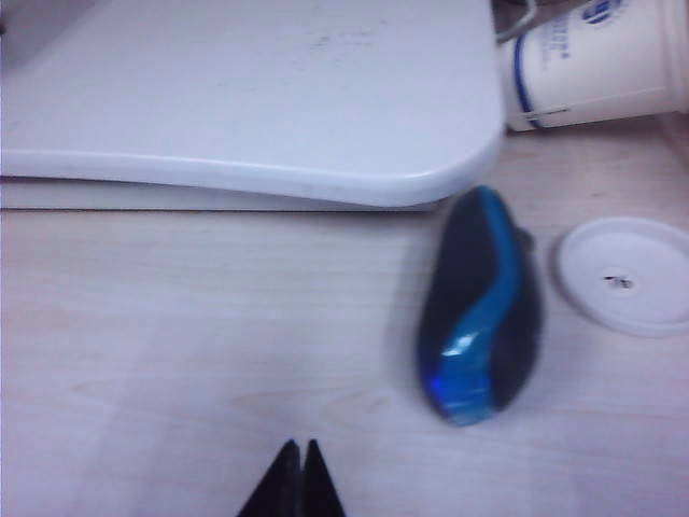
Question: Depth to pixel (644, 265), please.
Answer: About 23.3 centimetres.

Question: Where along the depth axis is pixel (155, 68), counting from the camera?
Answer: About 30.8 centimetres.

Question: Give the depth of pixel (474, 126) relative to the camera.
Answer: About 23.4 centimetres.

